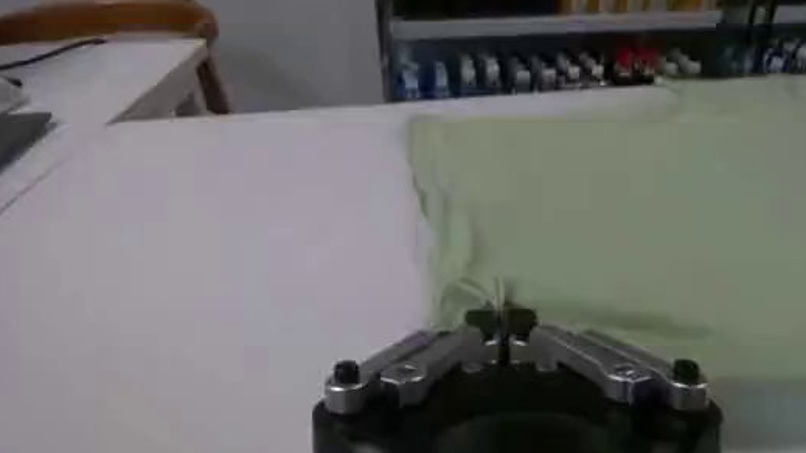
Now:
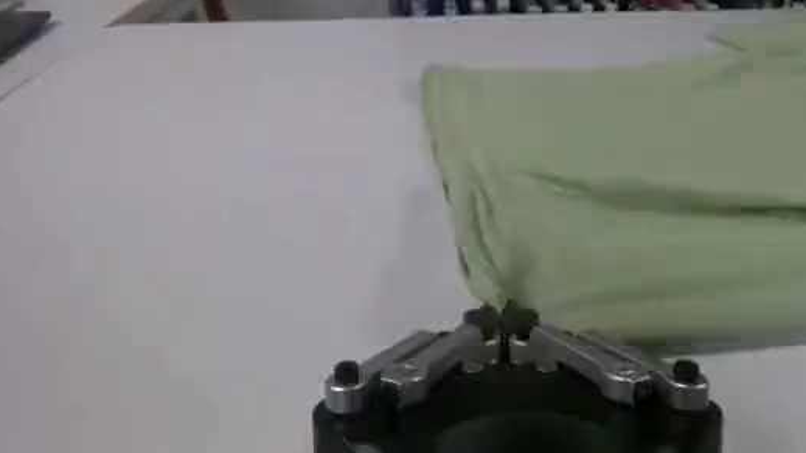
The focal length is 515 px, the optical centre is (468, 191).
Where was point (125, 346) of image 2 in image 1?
out of view
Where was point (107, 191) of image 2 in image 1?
[108, 314]
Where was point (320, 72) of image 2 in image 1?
[320, 167]
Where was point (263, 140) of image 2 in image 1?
[265, 247]
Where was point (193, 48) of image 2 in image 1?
[193, 145]
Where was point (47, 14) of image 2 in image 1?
[48, 115]
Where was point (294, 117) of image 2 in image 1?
[296, 219]
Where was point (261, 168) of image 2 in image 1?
[265, 280]
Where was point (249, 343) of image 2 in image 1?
out of view
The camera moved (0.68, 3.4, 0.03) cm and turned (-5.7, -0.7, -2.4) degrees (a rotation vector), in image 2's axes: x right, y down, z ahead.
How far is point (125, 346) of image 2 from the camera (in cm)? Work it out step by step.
In image 1: out of view, so can't triangulate
Depth by eye ≈ 22.1 cm
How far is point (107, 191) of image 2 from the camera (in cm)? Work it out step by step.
In image 1: (108, 314)
Lens distortion: small
Without the rotation = (108, 314) rotated by (5.7, 0.7, 2.4) degrees = (120, 246)
Disparity in y = 246 - 191 = 55 px
Pixels from centre = 246 - 191 = 55 px
Depth = (focal length × move down - pixels from centre × move ahead) / disparity = (515 × 3.4 - 55 × 0.03) / 55 = (1751 - 1.65) / 55 = 1749.35 / 55 = 31.8 cm
